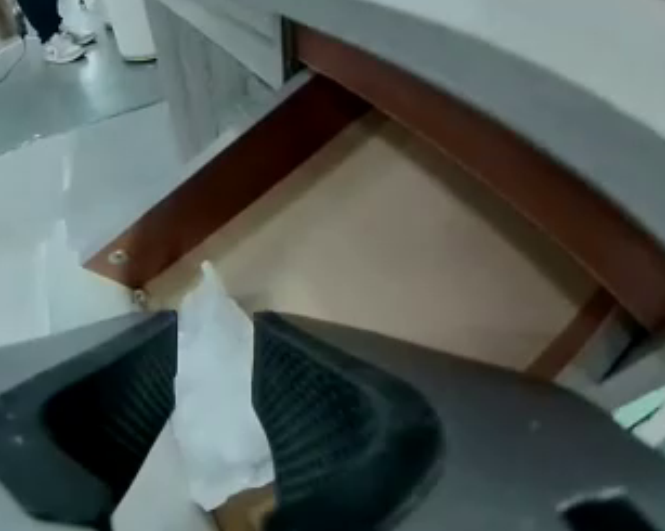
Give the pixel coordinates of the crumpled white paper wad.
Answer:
(217, 432)

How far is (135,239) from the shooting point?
7.10 inches

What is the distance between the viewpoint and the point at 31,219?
2.445ft

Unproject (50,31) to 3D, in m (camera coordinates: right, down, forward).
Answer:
(-1.195, -0.987, 0.815)

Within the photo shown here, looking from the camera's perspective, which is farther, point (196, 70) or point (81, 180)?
point (81, 180)

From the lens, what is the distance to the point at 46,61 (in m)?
0.869

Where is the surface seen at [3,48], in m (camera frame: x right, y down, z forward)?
(-1.878, -1.180, 0.963)

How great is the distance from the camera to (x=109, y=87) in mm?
766

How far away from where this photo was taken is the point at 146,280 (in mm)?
211

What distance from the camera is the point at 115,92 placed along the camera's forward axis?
2.478 feet

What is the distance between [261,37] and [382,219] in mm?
132

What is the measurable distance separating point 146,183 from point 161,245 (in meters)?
0.886

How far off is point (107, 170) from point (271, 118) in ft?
2.933

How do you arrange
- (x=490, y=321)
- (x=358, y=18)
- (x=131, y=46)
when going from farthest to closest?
(x=131, y=46)
(x=490, y=321)
(x=358, y=18)

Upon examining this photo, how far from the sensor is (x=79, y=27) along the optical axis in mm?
1156

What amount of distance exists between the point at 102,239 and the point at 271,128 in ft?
0.419

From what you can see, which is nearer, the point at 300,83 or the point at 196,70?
the point at 300,83

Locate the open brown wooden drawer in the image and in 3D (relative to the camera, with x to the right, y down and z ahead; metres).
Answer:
(423, 239), at (0.047, -0.012, 0.180)

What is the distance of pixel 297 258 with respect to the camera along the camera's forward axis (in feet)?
0.649
